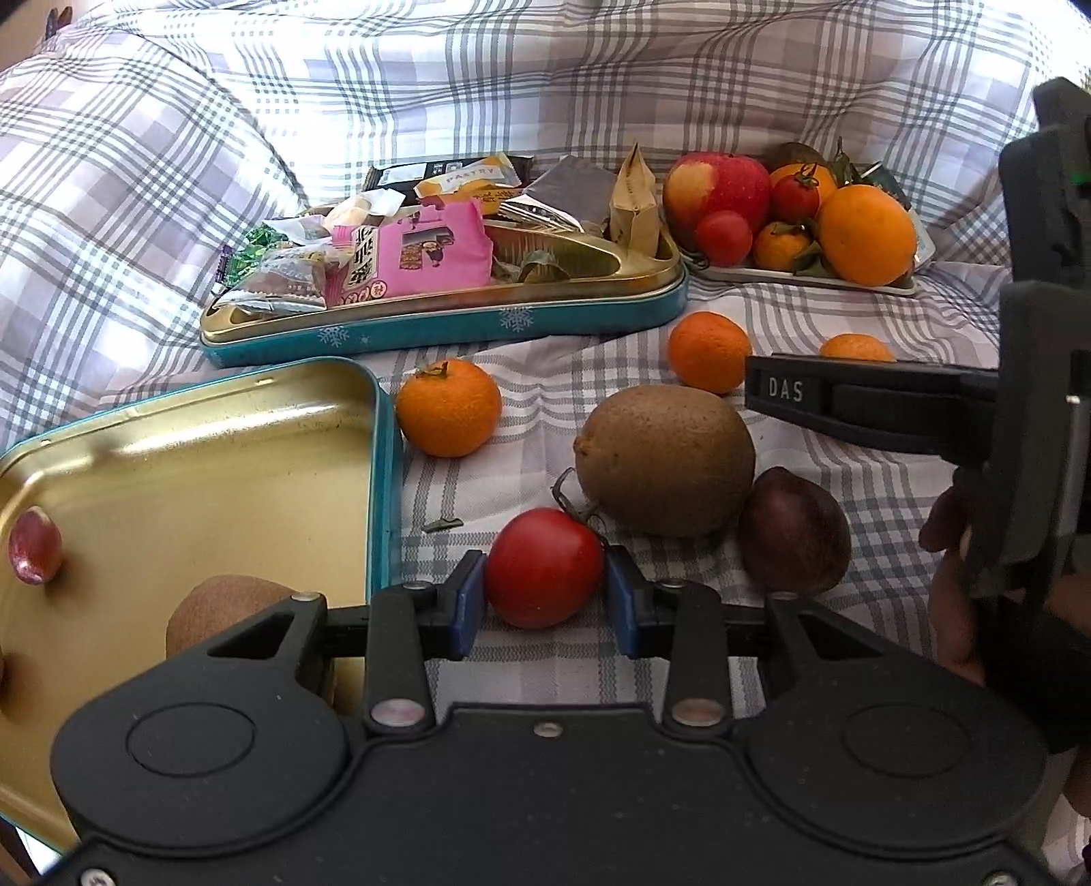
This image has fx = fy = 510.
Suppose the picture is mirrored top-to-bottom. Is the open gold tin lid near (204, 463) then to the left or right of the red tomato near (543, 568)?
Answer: left
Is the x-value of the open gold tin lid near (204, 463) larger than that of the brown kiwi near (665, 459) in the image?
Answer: no
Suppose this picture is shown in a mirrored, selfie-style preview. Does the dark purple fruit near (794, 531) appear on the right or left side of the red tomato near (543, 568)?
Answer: left
